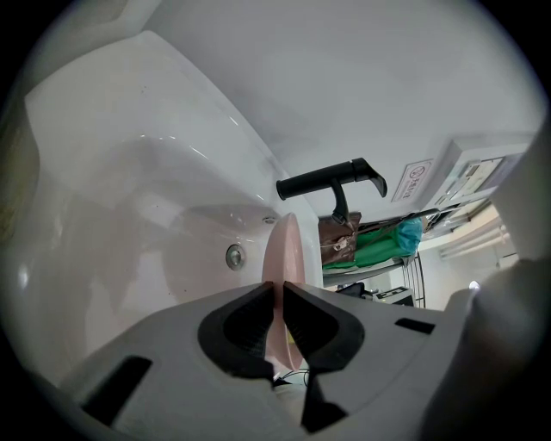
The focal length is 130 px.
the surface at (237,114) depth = 17.1 centimetres
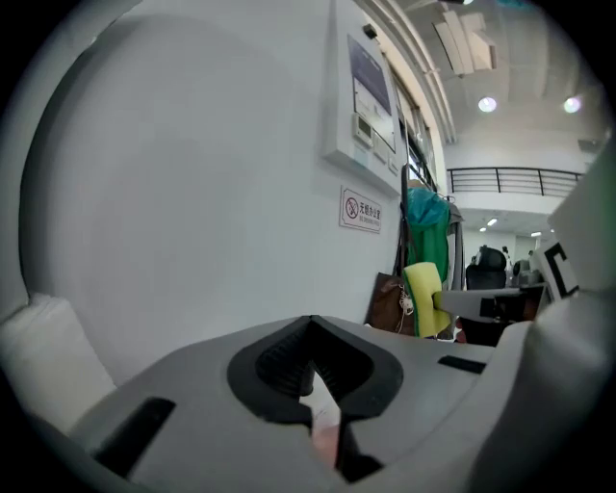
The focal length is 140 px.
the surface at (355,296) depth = 48.5 centimetres
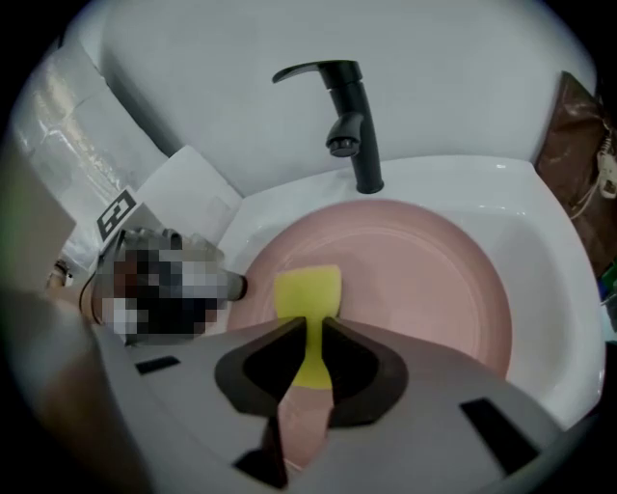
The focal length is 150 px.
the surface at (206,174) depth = 32.5 centimetres
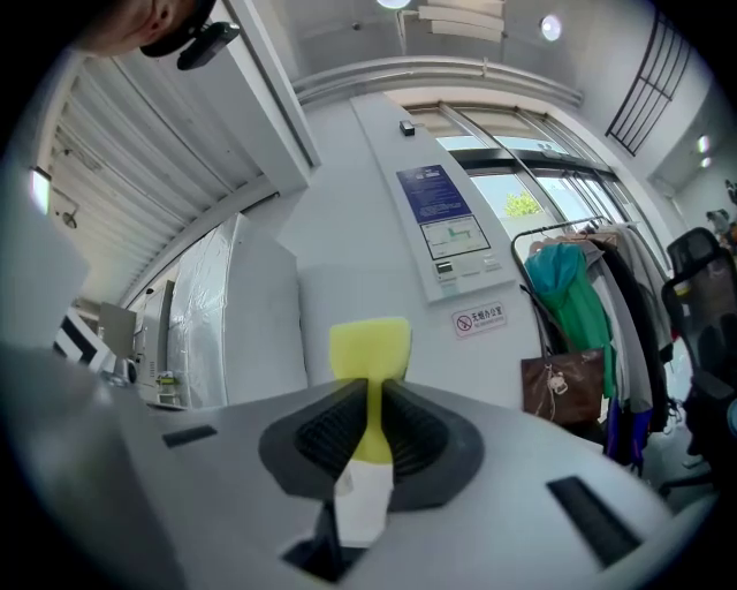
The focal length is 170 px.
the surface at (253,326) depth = 45.3 centimetres
